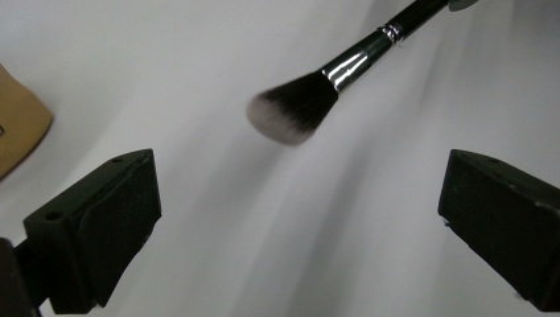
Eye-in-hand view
### i need the depth for the makeup brush @ (311, 99)
Use centimeters.
10.8 cm or so.

### Depth check: which is nearer the camera, pixel (20, 204) or pixel (465, 234)?
I'd say pixel (465, 234).

### what's the real distance the makeup brush @ (311, 99) to pixel (472, 54)
Use centimeters.
~16.3 cm

### Quick one: depth of pixel (472, 54) in centimeters?
Somewhere near 20.1 cm.

### how far away is pixel (140, 180) from the camera in this shot
Use centimeters.
I'd say 8.1 cm.

### Distance from camera to pixel (136, 239): does it exceed 13 cm? (Y/N)
N

### How far from the camera would you say pixel (196, 53) is in centimeters?
Roughly 20.5 cm.

### What distance separates pixel (453, 202) from the camera in centimeters?
Its depth is about 8.7 cm.

